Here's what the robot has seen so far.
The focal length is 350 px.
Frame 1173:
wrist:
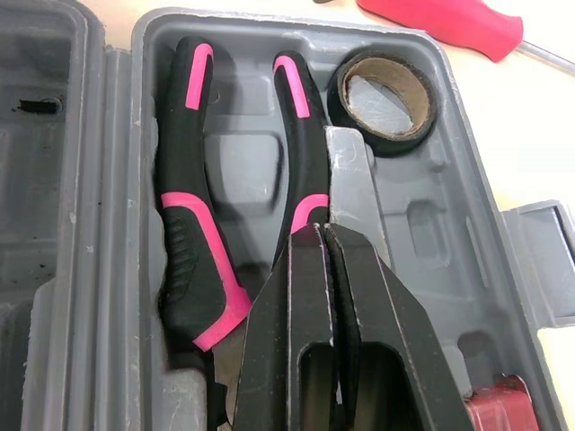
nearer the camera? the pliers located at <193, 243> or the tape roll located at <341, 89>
the pliers
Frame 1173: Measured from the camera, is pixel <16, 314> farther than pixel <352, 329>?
yep
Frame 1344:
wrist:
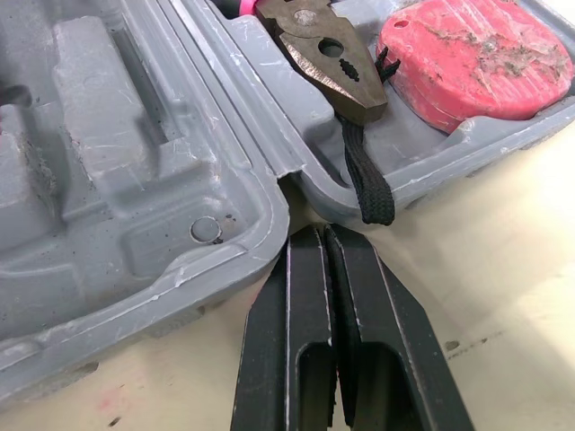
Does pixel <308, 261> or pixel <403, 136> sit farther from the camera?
pixel <403, 136>
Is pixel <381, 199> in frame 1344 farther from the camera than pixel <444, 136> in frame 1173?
nope
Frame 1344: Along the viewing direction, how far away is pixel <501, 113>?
3.9 inches
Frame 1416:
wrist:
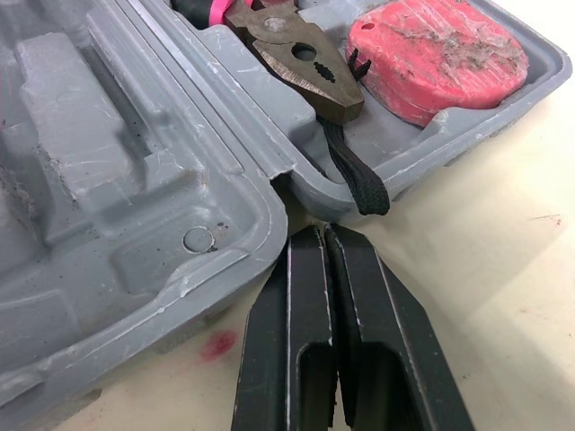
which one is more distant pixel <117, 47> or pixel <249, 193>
pixel <117, 47>
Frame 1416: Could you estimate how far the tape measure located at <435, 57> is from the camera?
4.3 inches
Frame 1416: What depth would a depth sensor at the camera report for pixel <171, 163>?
3.9 inches
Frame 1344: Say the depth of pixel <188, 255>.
3.0 inches
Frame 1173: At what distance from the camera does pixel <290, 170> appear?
4.5 inches
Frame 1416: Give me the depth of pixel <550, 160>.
5.6 inches
